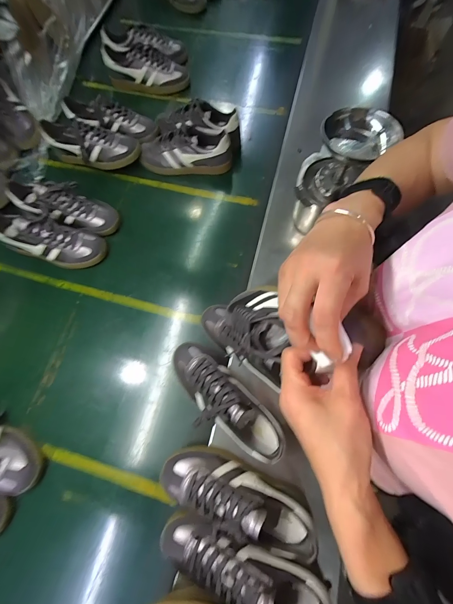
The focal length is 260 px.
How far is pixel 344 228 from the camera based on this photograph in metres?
0.233

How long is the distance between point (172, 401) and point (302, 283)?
457mm

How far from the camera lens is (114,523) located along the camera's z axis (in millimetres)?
511

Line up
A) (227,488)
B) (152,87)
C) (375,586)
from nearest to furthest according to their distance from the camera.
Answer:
(375,586) → (227,488) → (152,87)

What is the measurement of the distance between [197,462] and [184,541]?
115 millimetres

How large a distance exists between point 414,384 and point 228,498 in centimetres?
35.6

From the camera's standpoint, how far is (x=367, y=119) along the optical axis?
18.26 inches

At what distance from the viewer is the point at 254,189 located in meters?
0.853

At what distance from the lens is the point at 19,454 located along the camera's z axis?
1.694 ft

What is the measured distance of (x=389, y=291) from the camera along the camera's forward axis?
25.4 centimetres

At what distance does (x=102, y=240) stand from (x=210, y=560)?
27.08 inches

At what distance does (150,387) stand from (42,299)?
0.418m

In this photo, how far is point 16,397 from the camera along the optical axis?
604mm

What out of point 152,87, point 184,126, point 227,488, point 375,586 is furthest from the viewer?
point 152,87

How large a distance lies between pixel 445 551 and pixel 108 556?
0.567 meters

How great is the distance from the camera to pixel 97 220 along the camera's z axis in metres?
0.670

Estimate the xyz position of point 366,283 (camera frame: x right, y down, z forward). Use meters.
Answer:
(0.123, -0.017, 0.228)

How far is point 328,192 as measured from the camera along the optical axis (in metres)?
0.535

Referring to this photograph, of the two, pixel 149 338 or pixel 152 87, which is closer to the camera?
pixel 149 338

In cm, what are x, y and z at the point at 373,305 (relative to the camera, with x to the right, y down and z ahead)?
(16.3, 0.3, 28.7)

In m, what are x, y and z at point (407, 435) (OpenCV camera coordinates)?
(0.132, 0.098, 0.188)

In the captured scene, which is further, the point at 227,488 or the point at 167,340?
the point at 167,340

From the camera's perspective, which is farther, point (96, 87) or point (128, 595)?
point (96, 87)
